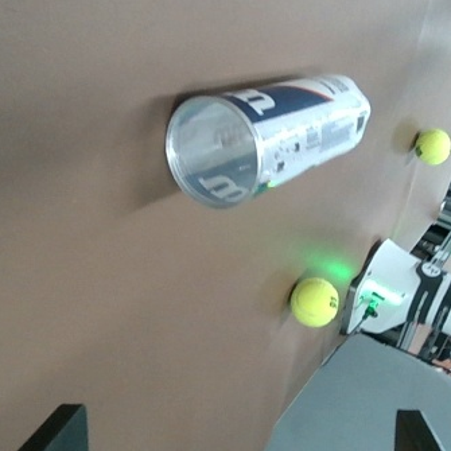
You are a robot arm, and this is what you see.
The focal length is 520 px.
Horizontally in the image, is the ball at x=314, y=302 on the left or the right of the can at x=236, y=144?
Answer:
right
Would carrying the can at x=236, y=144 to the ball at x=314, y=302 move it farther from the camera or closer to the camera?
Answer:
farther
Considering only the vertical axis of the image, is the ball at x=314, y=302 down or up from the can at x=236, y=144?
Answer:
down
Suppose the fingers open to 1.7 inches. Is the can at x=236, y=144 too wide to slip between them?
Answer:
yes
